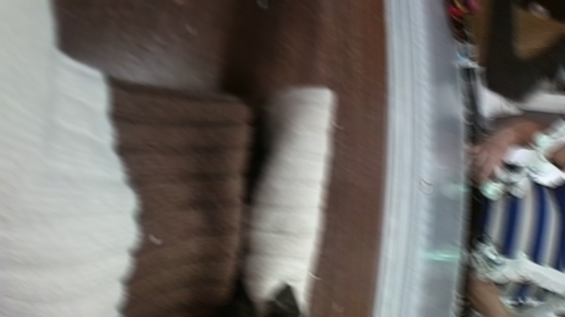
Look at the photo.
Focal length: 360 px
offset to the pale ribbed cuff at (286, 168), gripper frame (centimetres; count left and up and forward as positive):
-1, 3, 2
